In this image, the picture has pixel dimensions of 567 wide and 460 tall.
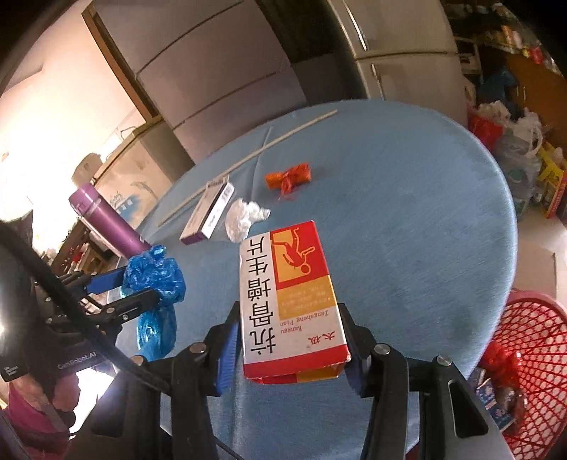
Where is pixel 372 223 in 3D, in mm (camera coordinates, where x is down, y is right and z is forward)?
(-27, 92, 219)

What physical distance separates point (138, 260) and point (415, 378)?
222mm

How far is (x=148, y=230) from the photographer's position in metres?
0.513

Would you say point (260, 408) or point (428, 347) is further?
point (260, 408)

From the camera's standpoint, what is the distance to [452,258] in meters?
0.154

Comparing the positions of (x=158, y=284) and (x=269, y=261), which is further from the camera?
(x=158, y=284)

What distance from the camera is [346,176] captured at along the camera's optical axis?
0.290 m

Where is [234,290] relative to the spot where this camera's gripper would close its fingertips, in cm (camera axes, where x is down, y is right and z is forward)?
(1.2, -6.2, 11.3)

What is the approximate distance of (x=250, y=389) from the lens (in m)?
0.159

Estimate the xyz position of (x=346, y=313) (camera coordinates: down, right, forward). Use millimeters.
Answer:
(31, 28, 97)

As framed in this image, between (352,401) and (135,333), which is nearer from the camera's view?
(352,401)

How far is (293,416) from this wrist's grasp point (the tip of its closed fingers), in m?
0.095

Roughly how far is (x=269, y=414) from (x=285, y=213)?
0.240 metres

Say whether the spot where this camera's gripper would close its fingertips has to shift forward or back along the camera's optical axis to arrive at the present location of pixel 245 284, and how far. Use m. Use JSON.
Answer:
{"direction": "back", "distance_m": 0.026}

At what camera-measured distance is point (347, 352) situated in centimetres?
7.4

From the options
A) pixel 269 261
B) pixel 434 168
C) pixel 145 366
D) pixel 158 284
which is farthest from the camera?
pixel 434 168

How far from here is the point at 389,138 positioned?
1.040ft

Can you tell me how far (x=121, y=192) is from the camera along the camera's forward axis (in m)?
1.026

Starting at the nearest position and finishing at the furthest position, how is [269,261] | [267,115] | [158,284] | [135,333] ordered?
[269,261], [158,284], [135,333], [267,115]

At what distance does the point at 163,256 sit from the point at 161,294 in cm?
3.9

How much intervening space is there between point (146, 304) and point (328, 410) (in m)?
0.165

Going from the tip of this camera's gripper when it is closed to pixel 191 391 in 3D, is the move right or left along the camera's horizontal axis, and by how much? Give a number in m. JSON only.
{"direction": "left", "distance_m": 0.031}

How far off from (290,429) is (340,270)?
15.0cm

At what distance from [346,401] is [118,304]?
18.5 centimetres

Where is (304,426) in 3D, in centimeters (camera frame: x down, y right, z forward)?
(13.6, 1.4, 12.3)

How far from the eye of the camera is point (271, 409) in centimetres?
14.1

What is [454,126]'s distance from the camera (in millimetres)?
271
